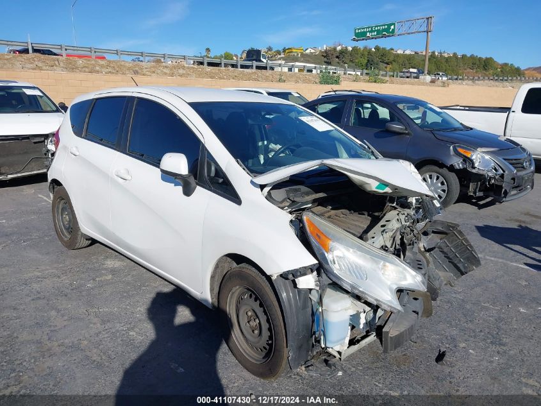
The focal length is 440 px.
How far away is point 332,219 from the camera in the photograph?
295 cm

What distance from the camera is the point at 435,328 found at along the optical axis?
351cm

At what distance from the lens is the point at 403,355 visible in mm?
3181

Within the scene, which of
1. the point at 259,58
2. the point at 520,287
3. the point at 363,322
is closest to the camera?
the point at 363,322

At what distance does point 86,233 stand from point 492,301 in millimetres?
4061

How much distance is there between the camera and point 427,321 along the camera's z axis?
11.9ft

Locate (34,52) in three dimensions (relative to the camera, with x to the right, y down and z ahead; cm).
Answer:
(-1365, -871, 2515)

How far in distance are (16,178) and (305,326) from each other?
8154 millimetres

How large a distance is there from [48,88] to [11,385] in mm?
15877

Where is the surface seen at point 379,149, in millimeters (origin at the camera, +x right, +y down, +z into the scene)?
(1811, -898, 7259)

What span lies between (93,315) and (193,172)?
1.55 metres

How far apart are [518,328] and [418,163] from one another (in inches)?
152

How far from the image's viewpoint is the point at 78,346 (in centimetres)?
323

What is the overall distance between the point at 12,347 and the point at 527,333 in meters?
3.94

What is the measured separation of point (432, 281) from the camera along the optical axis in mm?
2936

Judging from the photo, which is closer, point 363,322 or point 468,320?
point 363,322

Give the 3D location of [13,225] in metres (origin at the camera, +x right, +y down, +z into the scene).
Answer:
(-3.52, 0.31, 5.96)

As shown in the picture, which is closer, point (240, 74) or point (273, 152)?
point (273, 152)

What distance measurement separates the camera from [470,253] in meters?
3.38

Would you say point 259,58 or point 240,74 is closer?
point 240,74

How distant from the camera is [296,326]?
2.55 m

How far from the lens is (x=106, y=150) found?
161 inches

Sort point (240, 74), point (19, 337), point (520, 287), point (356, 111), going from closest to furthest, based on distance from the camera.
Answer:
point (19, 337), point (520, 287), point (356, 111), point (240, 74)
